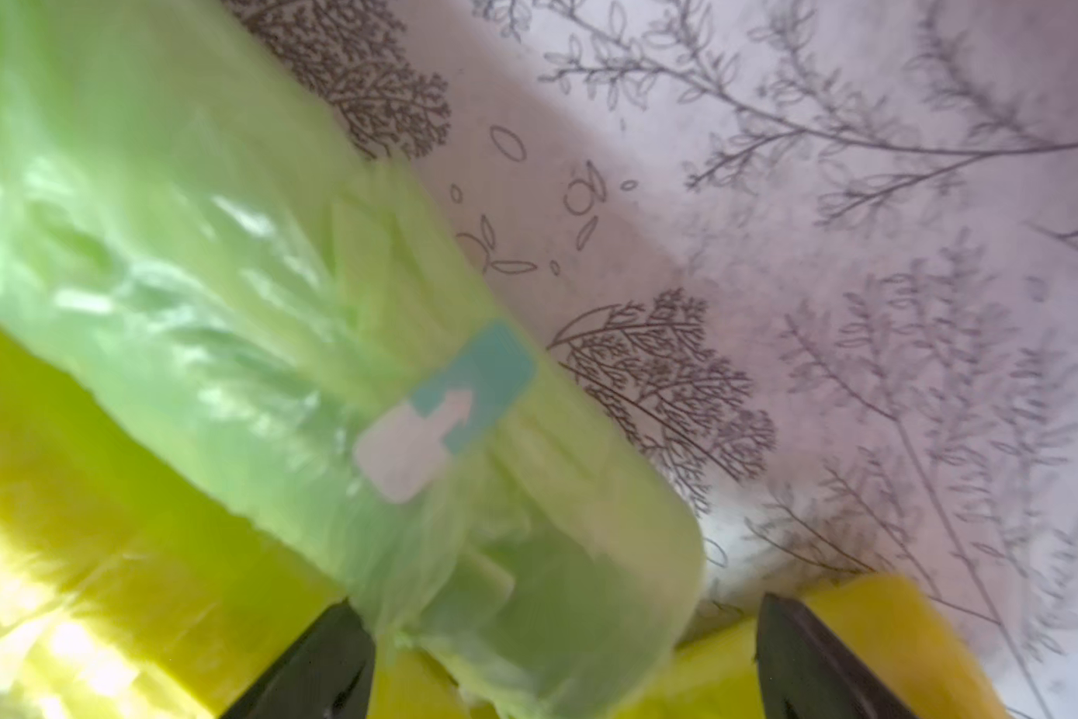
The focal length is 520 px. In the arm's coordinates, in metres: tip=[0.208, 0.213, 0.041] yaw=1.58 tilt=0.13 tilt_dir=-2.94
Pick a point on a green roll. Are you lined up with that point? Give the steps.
Green roll: at (65, 126)
Going straight down, the gripper lands at: (566, 510)
Gap right in the picture ~ -0.063 m
Gap up in the picture ~ 0.081 m
Picture right, in the arm's axes = (cos(yaw), sin(yaw)) = (cos(1.58), sin(1.58)) = (-0.009, 1.000)
Picture up, in the arm's axes = (-sin(yaw), cos(yaw)) = (-1.000, -0.009)
Move = gap right * picture right + gap up * picture up = -0.063 * (-0.009, 1.000) + 0.081 * (-1.000, -0.009) = (-0.080, -0.064) m
Target = tip + move = (0.208, 0.213) + (-0.080, -0.064) = (0.128, 0.149) m
Length of the move = sqrt((-0.080)**2 + (-0.064)**2) = 0.102 m
Lined up (within 0.02 m)? 0.102 >= 0.02, so no
